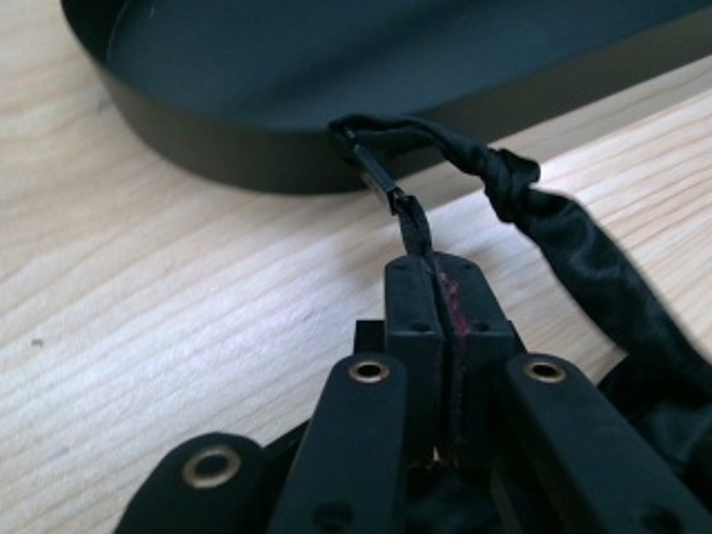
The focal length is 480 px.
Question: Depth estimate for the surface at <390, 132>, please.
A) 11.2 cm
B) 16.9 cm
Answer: A

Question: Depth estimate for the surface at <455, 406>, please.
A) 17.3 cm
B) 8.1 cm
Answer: B

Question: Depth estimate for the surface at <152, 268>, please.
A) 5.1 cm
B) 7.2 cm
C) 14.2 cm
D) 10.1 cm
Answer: C

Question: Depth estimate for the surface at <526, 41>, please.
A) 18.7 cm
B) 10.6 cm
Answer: A

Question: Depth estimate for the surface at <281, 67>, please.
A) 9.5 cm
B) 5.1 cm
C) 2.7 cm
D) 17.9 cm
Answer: D

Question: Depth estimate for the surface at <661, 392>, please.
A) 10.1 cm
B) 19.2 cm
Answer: A

